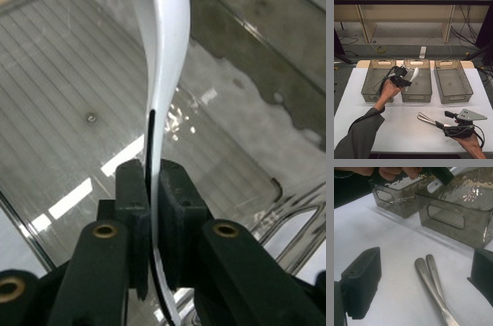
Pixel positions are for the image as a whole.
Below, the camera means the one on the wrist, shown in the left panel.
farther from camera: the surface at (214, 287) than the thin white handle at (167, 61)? No
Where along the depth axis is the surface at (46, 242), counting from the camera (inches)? Around 6.6 inches
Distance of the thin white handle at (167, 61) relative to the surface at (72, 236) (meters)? Around 0.125 meters
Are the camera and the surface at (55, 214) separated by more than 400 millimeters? No
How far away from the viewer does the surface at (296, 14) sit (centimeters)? Around 19.1 centimeters
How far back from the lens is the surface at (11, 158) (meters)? Around 0.180 meters
